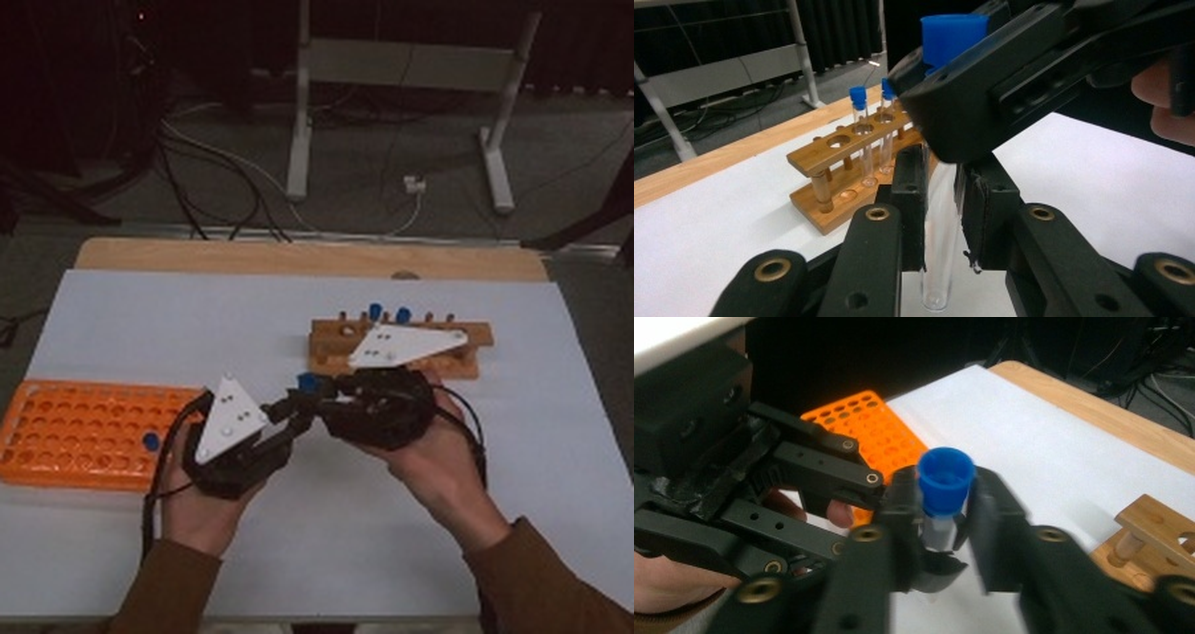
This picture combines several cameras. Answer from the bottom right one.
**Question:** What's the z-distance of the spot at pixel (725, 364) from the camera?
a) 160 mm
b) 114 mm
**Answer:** b)

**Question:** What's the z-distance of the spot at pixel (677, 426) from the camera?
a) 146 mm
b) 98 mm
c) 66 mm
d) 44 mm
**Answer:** b)

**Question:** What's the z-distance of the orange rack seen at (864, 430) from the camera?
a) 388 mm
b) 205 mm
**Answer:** a)

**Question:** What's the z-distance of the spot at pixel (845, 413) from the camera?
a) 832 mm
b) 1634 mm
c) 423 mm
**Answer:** c)

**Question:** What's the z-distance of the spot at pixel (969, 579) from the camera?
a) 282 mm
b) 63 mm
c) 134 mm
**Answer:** a)

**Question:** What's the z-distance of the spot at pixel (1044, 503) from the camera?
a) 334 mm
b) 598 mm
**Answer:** a)

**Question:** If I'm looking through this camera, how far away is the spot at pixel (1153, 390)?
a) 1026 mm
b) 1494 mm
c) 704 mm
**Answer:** b)

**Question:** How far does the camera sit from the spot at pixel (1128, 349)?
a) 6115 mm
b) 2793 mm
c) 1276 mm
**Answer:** c)

